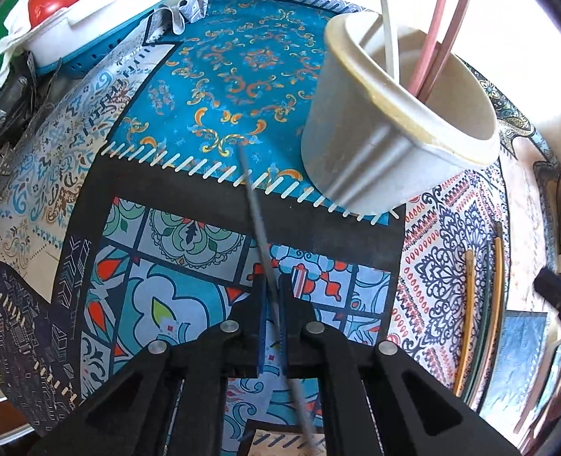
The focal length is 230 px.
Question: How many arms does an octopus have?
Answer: An octopus has eight arms.

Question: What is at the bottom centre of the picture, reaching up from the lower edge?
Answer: It is a black robot gripper with two fingers.

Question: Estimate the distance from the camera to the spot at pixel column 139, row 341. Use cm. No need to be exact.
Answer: 11

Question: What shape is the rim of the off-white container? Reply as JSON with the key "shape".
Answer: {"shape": "round"}

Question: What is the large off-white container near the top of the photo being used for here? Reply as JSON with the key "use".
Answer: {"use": "holding sticks or utensils upright"}

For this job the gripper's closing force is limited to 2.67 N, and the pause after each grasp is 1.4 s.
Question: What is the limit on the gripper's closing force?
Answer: The closing force is limited to 2.67 N.

